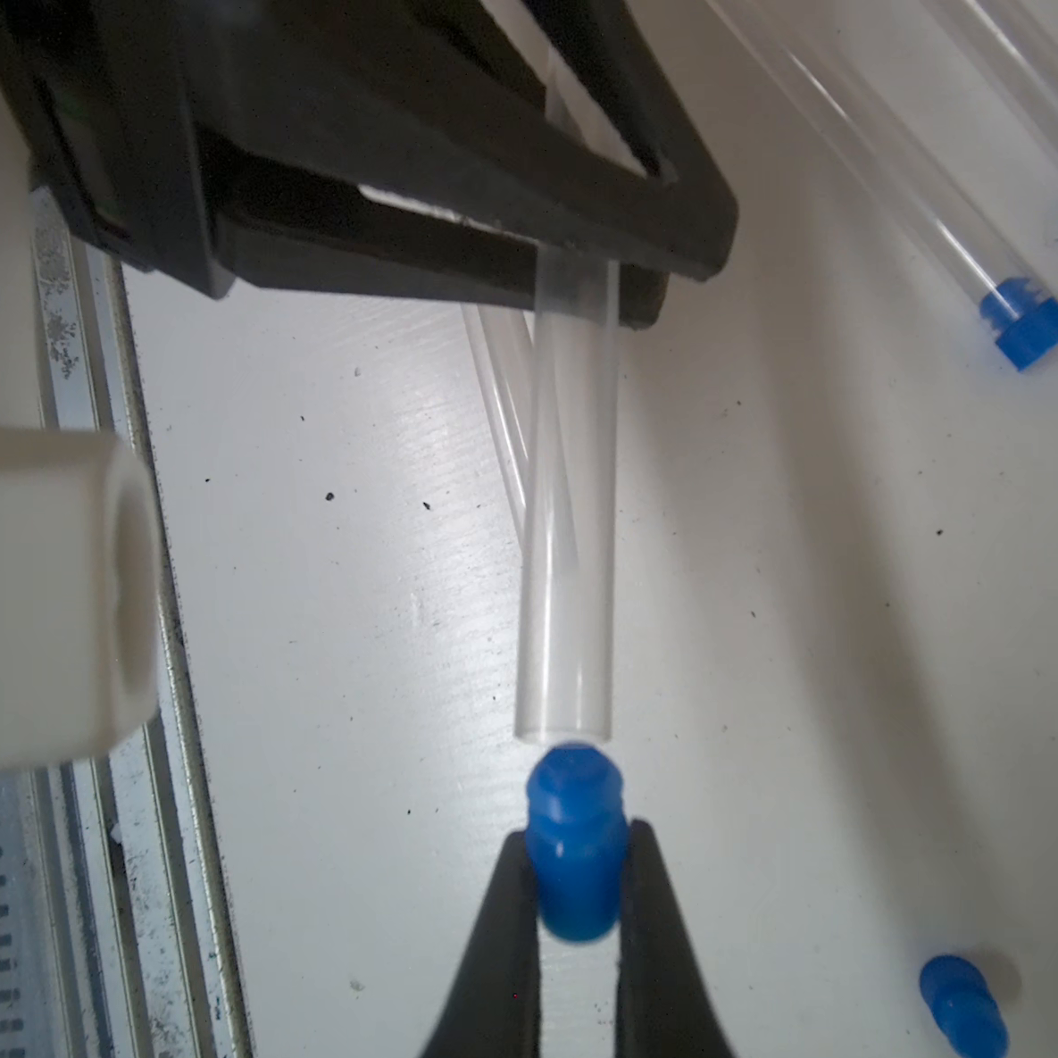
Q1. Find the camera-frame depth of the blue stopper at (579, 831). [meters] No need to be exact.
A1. The depth is 0.08m.

